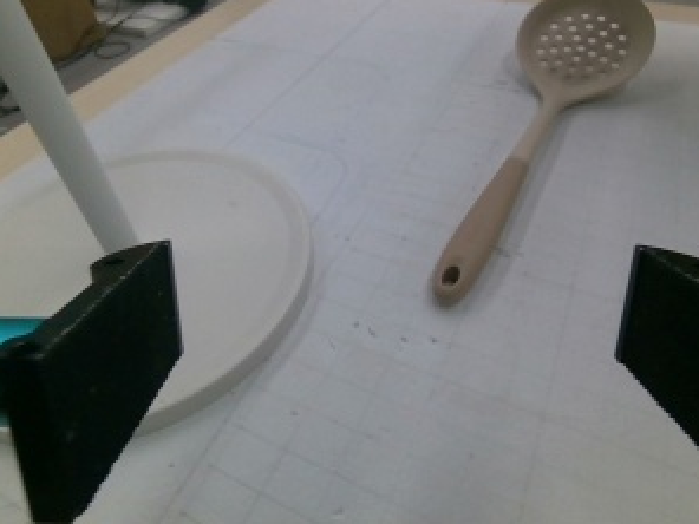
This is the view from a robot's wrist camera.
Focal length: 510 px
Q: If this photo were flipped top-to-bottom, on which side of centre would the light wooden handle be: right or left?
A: right
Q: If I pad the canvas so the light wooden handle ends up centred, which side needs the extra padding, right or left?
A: right
